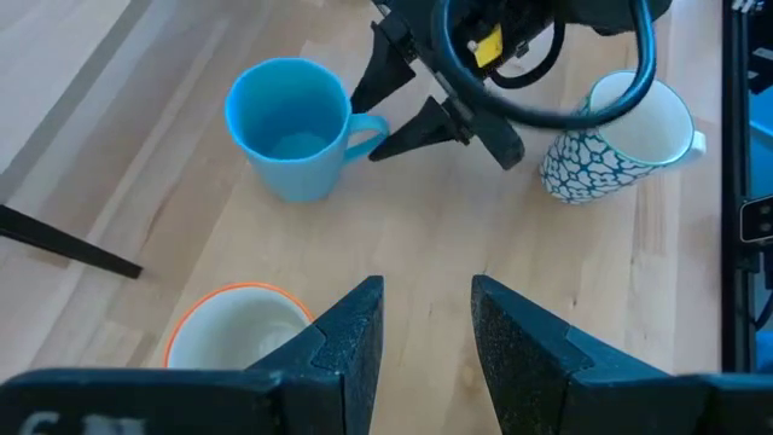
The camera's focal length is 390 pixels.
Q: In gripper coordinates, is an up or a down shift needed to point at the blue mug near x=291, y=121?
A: Up
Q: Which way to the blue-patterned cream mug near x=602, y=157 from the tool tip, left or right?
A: Right
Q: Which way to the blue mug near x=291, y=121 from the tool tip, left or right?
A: Left
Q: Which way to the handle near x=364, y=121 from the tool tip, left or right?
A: Left
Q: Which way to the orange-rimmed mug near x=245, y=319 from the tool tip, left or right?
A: Left
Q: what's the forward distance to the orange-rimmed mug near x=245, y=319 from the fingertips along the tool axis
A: 12.3 centimetres
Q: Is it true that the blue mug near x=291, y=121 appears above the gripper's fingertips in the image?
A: Yes
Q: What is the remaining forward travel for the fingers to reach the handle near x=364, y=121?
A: 20.5 centimetres
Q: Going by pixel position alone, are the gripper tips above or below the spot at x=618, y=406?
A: Above
